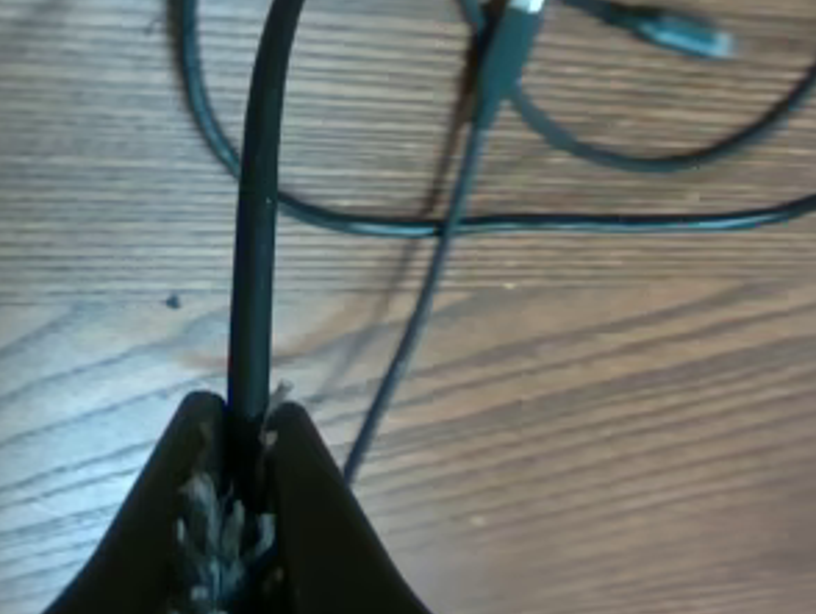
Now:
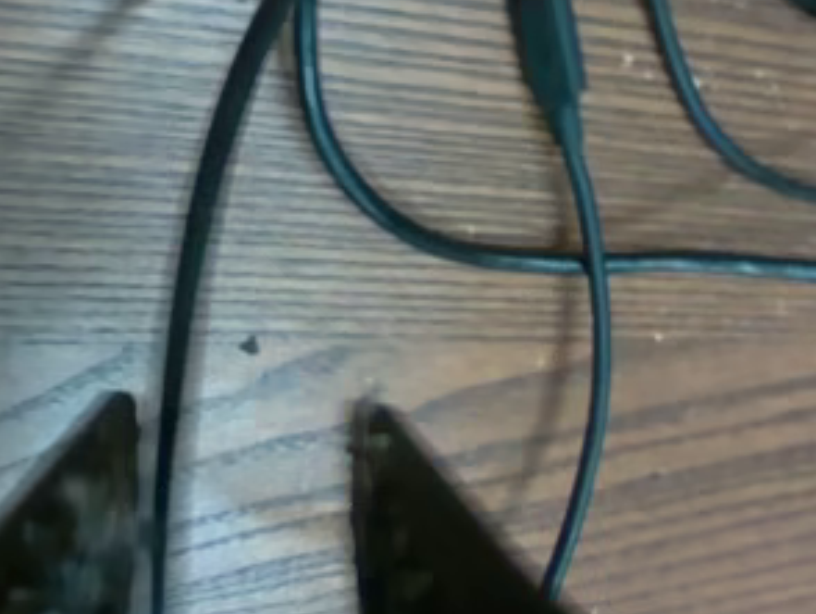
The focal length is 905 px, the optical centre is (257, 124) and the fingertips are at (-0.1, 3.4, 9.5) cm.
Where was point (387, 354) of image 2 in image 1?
[285, 306]
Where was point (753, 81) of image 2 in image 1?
[566, 77]
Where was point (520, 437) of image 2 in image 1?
[399, 372]
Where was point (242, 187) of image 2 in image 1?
[159, 177]
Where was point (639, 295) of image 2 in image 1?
[489, 252]
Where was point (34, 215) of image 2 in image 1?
out of view
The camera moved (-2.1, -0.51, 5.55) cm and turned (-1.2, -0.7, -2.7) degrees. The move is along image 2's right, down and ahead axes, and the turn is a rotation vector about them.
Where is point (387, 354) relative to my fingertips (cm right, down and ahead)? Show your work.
In image 1: (285, 306)
Lens distortion: small
With the camera's turn undone = (285, 306) rotated by (1.2, 0.7, 2.7) degrees = (288, 288)
Shift in x = 288 − 387 = -99 px
Pixels from centre = 288 − 257 = 31 px
Depth = (focal length × move right − pixels from centre × move ahead) / shift = (905 × (-2.1) − 31 × 5.55) / (-99) = (-1900.5 − 172.05) / (-99) = -2072.55 / (-99) = 20.9 cm
Right of the camera = (x − centre x) × depth / focal length = (387 − 257) × 20.9 / 905 = 3.0 cm
Down from the camera = (y − centre y) × depth / focal length = (354 − 124) × 20.9 / 905 = 5.3 cm
Offset = (right, down, depth) − fingertips = (3.0, 5.3, 20.9) − (-0.1, 3.4, 9.5) = (3.1, 1.9, 11.4) cm
Between the fingers? no
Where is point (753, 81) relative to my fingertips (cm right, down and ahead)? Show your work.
In image 1: (566, 77)
Lens distortion: small
With the camera's turn undone = (566, 77) rotated by (1.2, 0.7, 2.7) degrees = (581, 73)
Shift in x = 581 − 753 = -172 px
Pixels from centre = 581 − 257 = 324 px
Depth = (focal length × move right − pixels from centre × move ahead) / shift = (905 × (-2.1) − 324 × 5.55) / (-172) = (-1900.5 − 1798.2) / (-172) = -3698.7 / (-172) = 21.5 cm
Right of the camera = (x − centre x) × depth / focal length = (753 − 257) × 21.5 / 905 = 11.8 cm
Down from the camera = (y − centre y) × depth / focal length = (81 − 124) × 21.5 / 905 = -1.0 cm
Offset = (right, down, depth) − fingertips = (11.8, -1.0, 21.5) − (-0.1, 3.4, 9.5) = (11.9, -4.4, 12.0) cm
Between the fingers? no
